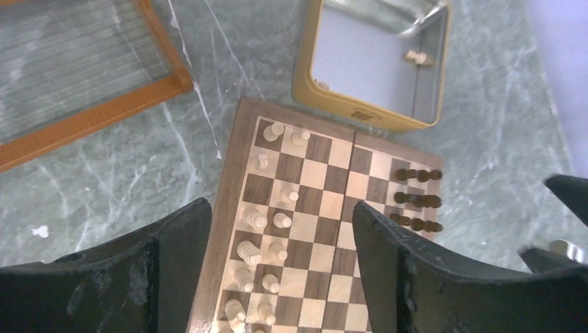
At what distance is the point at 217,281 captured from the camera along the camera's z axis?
305mm

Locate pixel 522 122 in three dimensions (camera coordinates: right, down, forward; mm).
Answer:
(397, -79, 512)

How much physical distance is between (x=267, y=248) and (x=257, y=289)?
4.4 centimetres

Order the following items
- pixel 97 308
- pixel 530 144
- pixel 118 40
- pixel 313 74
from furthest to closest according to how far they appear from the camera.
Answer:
pixel 530 144, pixel 313 74, pixel 118 40, pixel 97 308

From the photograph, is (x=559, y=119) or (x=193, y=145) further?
(x=559, y=119)

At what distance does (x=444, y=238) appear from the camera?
1.427 ft

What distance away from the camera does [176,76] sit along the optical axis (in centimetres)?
30.9

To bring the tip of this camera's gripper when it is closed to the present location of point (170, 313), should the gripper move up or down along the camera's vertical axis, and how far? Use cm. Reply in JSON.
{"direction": "down", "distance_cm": 3.2}

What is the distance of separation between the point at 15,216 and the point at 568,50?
852 mm

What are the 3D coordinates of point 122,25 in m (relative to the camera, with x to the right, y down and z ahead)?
(-0.182, -0.152, 0.315)

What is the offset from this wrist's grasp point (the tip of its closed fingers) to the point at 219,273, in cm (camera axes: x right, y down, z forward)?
(-6.9, 9.1, 15.7)

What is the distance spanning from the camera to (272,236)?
32.7cm

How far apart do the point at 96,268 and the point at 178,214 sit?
53mm

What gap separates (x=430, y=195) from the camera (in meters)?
0.37

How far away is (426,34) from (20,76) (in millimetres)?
491

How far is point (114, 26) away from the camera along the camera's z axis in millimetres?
312

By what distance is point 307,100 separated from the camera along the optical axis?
36.1 cm

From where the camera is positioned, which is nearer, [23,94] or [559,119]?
[23,94]

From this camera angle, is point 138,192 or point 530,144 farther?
point 530,144

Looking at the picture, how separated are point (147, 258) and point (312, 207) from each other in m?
0.27

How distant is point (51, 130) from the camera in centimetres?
27.2

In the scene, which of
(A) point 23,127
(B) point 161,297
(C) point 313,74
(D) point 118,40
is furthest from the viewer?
(C) point 313,74

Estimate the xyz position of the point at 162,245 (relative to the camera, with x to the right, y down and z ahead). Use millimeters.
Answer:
(-41, 24, 94)

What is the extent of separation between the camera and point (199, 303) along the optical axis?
29.8cm

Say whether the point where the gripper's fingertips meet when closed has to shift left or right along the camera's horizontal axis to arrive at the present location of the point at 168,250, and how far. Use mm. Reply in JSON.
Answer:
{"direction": "left", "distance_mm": 35}

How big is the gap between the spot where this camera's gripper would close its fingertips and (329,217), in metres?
0.21

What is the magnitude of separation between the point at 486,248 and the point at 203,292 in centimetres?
42.2
